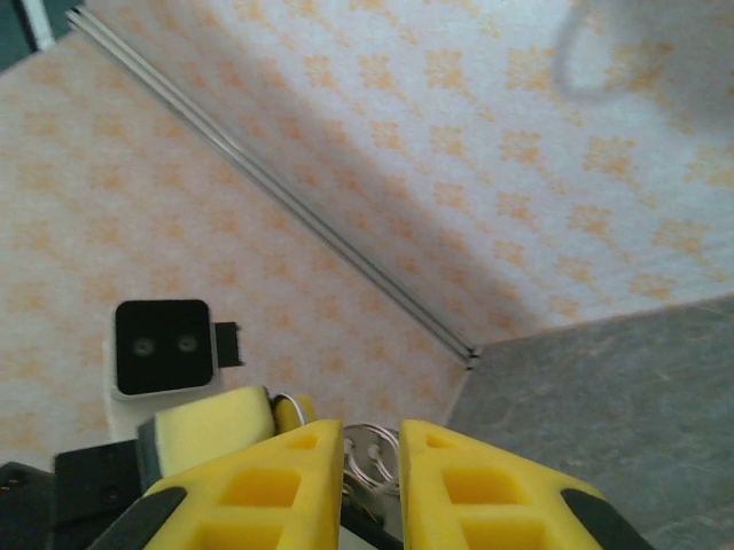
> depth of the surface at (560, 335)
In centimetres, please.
70.6
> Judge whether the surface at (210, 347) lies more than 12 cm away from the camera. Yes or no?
Yes.
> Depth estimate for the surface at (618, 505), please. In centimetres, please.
44.1
